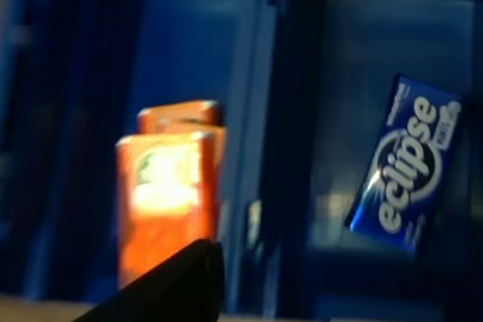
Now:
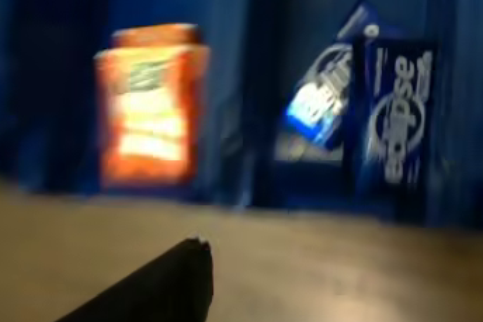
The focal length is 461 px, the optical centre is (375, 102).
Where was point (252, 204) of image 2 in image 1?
[279, 314]
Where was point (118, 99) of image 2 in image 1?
[137, 191]
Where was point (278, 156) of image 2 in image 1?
[310, 245]
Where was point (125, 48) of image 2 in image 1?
[146, 133]
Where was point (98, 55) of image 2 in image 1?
[121, 142]
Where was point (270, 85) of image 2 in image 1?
[300, 167]
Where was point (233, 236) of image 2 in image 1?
out of view
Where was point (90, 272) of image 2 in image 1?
out of view
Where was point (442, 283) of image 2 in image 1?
out of view
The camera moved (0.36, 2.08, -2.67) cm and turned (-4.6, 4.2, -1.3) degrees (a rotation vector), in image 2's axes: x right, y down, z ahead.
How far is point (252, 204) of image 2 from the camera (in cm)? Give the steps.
Same point in image 1: (279, 314)
Lens distortion: small
Without the rotation = (279, 314) rotated by (4.6, -4.2, 1.3) degrees = (243, 271)
Parallax in y = 271 - 204 = 67 px
Pixels from centre = 271 - 102 = 169 px
Depth = (focal length * move down - pixels from centre * move ahead) / parallax = (461 * 2.08 - 169 * (-2.67)) / 67 = (958.88 - (-451.23)) / 67 = 1410.11 / 67 = 21.0 cm
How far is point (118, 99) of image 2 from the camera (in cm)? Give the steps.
Same point in image 1: (137, 191)
Lens distortion: small
Without the rotation = (137, 191) rotated by (4.6, -4.2, 1.3) degrees = (94, 150)
Parallax in y = 150 - 99 = 51 px
Pixels from centre = 150 - 102 = 48 px
Depth = (focal length * move down - pixels from centre * move ahead) / parallax = (461 * 2.08 - 48 * (-2.67)) / 51 = (958.88 - (-128.16)) / 51 = 1087.04 / 51 = 21.3 cm
